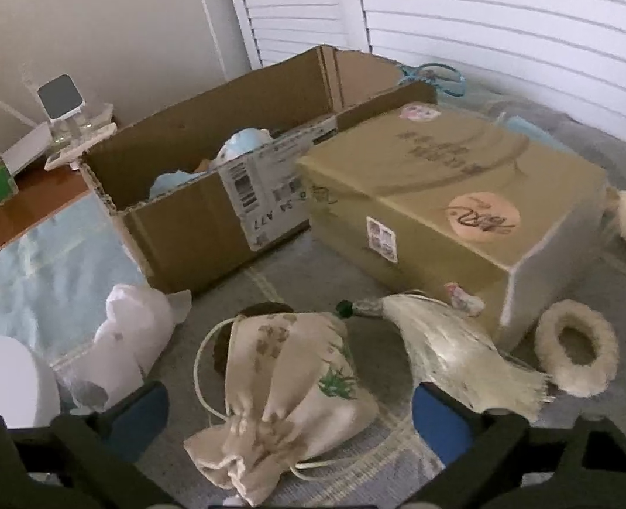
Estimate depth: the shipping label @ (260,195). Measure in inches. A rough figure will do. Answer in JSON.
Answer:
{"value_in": 9}
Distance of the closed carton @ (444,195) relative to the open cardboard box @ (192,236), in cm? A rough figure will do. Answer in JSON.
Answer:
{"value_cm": 13}
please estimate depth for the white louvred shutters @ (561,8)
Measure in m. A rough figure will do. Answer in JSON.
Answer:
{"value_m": 0.29}
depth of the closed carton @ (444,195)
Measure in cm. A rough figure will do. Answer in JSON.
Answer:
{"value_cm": 17}
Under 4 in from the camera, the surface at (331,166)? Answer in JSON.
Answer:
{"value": false}
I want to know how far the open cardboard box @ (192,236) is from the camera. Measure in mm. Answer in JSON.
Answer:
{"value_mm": 224}
